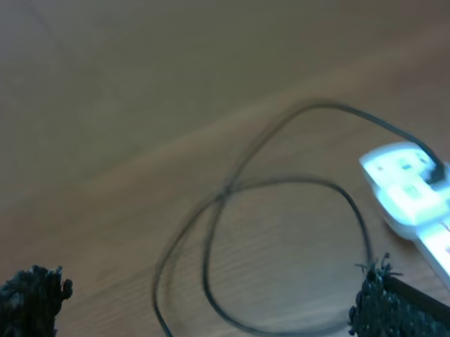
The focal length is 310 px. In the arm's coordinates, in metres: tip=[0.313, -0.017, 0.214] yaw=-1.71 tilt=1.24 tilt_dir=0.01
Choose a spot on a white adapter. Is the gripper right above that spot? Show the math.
White adapter: at (438, 215)
Spot straight below the gripper: below the picture
Offset right in the picture ≈ 0.124 m
Offset up in the picture ≈ 0.111 m
Picture right, in the arm's axes = (cos(yaw), sin(yaw)) = (cos(-1.71), sin(-1.71)) = (-0.139, -0.990)
Picture up, in the arm's axes = (-sin(yaw), cos(yaw)) = (0.990, -0.139)
Move = offset right × picture right + offset up × picture up = 0.124 × (-0.139, -0.990) + 0.111 × (0.990, -0.139) = (0.093, -0.138) m
Target = tip + move = (0.313, -0.017) + (0.093, -0.138) = (0.406, -0.155) m
Length of the move = √(0.093² + (-0.138)²) = 0.166 m
Lined up (within 0.02 m)? 0.166 ≥ 0.02, so no
